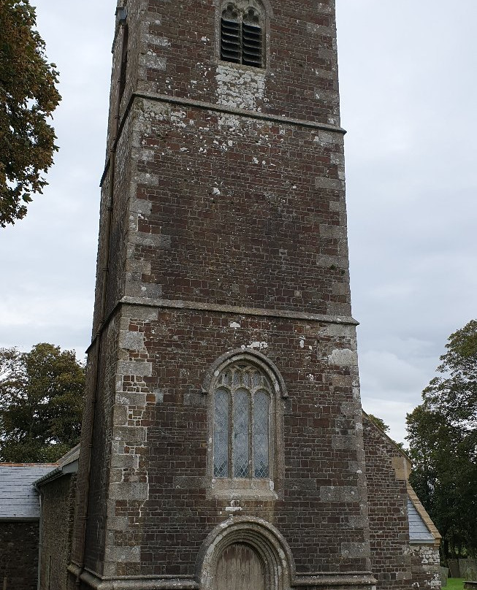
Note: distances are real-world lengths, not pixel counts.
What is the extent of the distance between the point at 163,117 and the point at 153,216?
2211 millimetres

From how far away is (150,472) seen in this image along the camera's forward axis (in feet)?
36.7

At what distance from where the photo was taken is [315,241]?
13617mm

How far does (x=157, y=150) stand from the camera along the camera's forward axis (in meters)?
13.0

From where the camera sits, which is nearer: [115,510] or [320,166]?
[115,510]

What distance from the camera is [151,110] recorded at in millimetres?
13258

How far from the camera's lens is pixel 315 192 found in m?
14.0

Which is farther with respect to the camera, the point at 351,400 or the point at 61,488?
the point at 61,488

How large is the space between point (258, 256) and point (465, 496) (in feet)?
84.6

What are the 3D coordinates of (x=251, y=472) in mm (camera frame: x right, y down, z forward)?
(238, 3210, 11914)

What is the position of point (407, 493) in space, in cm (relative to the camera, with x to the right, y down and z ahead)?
(355, 419, 1384)

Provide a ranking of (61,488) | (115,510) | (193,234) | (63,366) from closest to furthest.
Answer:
(115,510), (193,234), (61,488), (63,366)

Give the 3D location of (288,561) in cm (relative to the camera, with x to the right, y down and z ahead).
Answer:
(88, 463, 1144)

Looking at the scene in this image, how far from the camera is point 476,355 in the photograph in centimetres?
3412

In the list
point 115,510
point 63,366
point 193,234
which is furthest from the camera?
point 63,366

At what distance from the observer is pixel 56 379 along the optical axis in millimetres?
37969

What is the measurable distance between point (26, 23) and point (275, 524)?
930 cm

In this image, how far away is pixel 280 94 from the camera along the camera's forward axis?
14.4 metres

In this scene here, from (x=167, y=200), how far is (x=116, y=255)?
1.78 m

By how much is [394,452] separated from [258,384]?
3.54m

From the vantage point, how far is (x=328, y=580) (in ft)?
37.9

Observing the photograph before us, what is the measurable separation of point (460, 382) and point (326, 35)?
24136 millimetres
